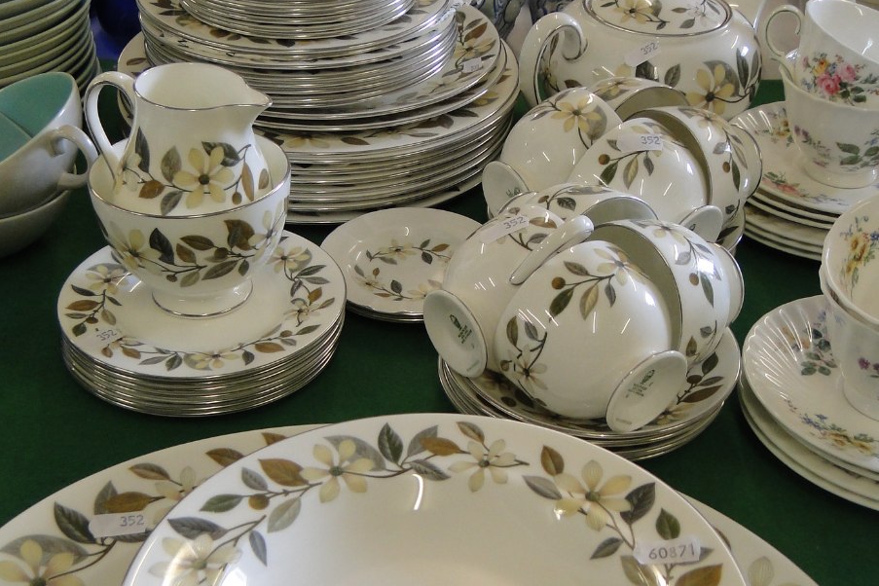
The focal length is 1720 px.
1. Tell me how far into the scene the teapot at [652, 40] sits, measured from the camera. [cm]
Approx. 136.0 cm
